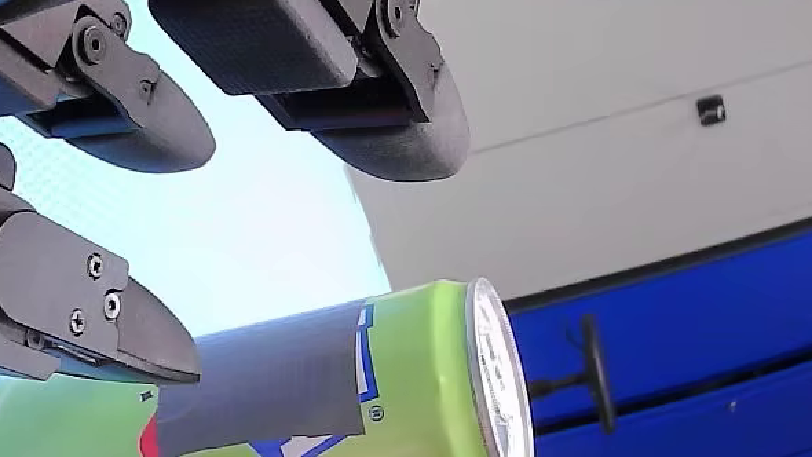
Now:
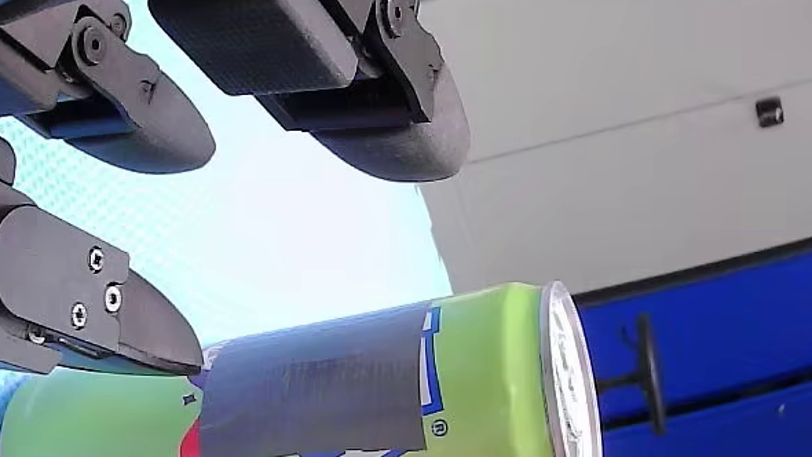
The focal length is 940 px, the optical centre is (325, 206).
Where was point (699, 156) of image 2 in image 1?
[641, 156]
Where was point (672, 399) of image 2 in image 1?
[620, 399]
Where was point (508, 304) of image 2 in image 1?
[436, 300]
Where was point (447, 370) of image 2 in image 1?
[382, 361]
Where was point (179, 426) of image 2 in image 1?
[138, 421]
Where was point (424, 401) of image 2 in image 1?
[361, 389]
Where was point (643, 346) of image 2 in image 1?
[588, 346]
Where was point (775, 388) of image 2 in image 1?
[725, 385]
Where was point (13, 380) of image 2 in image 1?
out of view
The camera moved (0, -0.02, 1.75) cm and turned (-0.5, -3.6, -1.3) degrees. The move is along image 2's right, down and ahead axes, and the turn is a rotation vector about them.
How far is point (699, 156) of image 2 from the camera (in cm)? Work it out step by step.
Match in image 1: (641, 156)
Lens distortion: too large to triangulate
Depth by eye ≈ 231.7 cm
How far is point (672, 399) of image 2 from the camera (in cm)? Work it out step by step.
Match in image 1: (620, 399)
Lens distortion: too large to triangulate
Depth by eye ≈ 258.0 cm
